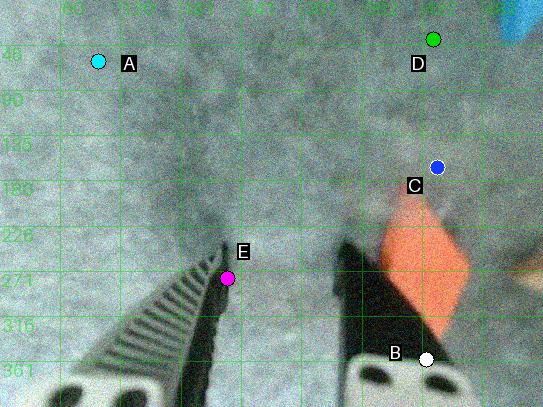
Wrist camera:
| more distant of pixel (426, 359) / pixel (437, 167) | Pixel (437, 167). |
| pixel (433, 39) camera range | 90 mm. |
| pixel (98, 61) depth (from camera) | 86 mm. |
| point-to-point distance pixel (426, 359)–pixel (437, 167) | 50 mm. |
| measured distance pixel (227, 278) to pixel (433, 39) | 82 mm. |
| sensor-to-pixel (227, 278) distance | 114 mm. |
